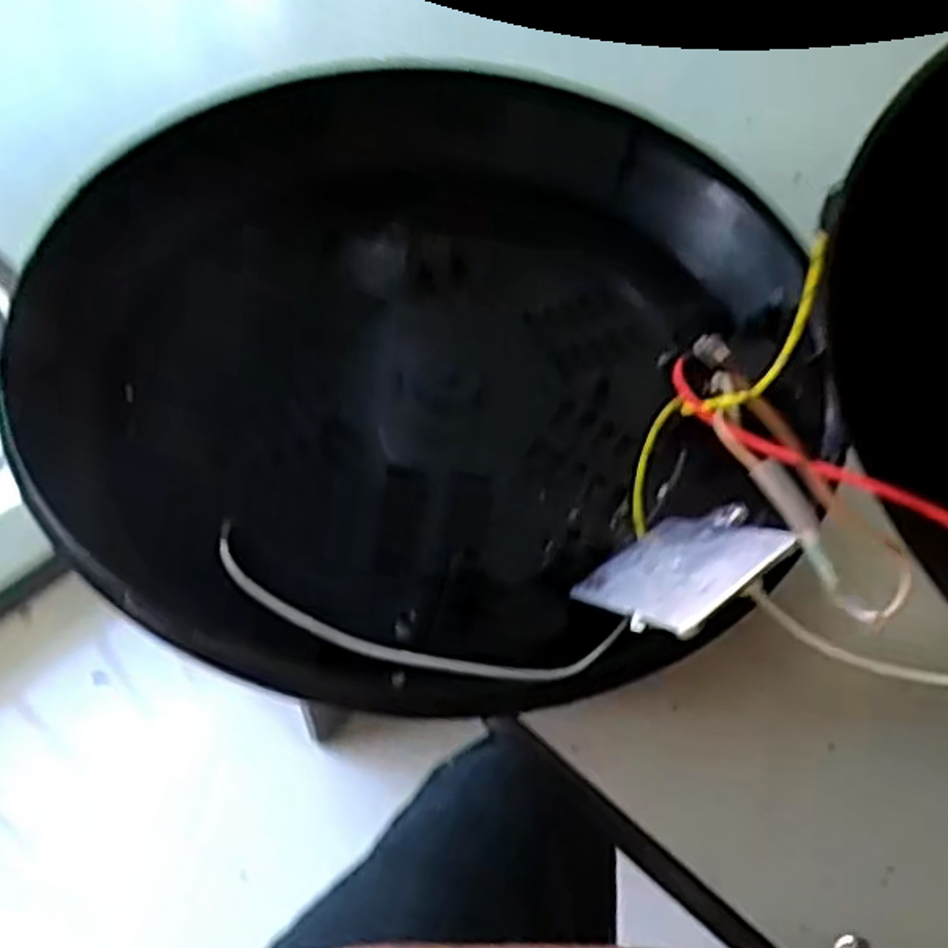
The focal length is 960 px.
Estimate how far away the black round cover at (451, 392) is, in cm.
31.6
